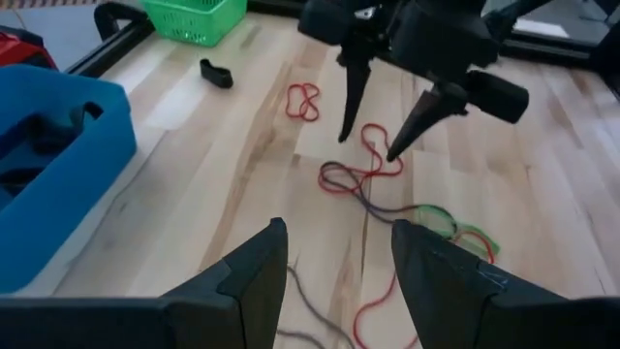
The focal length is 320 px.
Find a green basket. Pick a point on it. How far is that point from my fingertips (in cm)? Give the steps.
Where the fingertips would meet: pixel (341, 232), depth ~ 11.0 cm
Green basket: pixel (190, 20), depth ~ 43.3 cm
Forward = object depth - fingertip depth = 43.3 - 11.0 = 32.3 cm
Right of the fingertips ~ -18.0 cm
Down from the fingertips ~ -23.7 cm
Total distance = sqrt(forward**2 + right**2 + down**2) = sqrt(32.3**2 + (-18.0)**2 + (-23.7)**2) = 43.9 cm
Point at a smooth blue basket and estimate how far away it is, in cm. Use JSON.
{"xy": [42, 214], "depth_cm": 22.4}
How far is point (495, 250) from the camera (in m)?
0.285
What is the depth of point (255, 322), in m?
0.067
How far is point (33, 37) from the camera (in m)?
1.299
